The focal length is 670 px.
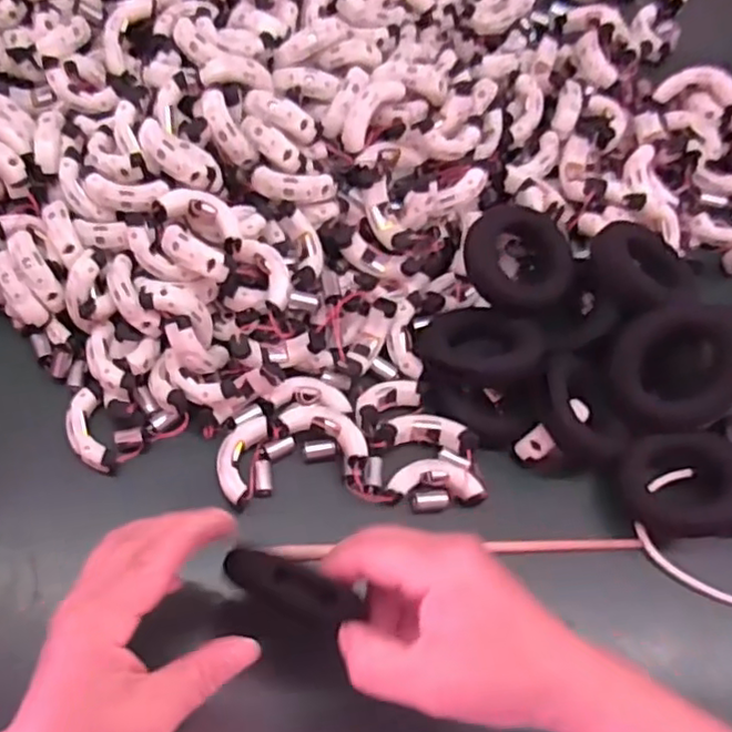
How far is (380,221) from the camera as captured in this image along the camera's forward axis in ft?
1.60

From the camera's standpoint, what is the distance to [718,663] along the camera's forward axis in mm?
428

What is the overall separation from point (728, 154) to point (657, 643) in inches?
15.18

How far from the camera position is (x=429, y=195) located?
48.2cm

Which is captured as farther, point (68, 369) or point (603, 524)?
point (603, 524)

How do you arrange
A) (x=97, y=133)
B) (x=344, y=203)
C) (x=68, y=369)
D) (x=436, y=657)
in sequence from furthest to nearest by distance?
(x=344, y=203) → (x=97, y=133) → (x=68, y=369) → (x=436, y=657)

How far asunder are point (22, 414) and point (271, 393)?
21.8 centimetres

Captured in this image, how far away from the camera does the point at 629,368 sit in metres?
0.46

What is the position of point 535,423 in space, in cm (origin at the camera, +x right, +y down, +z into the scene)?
(9.8, 4.0, 45.3)

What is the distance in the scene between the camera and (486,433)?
1.490 ft

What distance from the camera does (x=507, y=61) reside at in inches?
23.20

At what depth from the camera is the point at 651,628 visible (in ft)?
1.41

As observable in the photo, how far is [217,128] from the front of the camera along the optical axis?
1.523ft

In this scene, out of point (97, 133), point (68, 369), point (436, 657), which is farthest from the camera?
point (97, 133)

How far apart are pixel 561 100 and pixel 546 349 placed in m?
0.23

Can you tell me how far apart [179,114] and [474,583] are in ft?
1.23

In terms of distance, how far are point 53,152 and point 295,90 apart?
17.2 centimetres

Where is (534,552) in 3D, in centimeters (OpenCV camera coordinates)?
(9.5, 11.5, 42.2)

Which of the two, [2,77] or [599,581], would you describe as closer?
[599,581]

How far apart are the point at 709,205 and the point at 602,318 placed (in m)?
0.18

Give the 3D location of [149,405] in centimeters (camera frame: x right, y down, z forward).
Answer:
(-13.8, 2.5, 40.7)

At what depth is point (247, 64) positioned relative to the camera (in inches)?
19.16

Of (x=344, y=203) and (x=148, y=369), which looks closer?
(x=148, y=369)
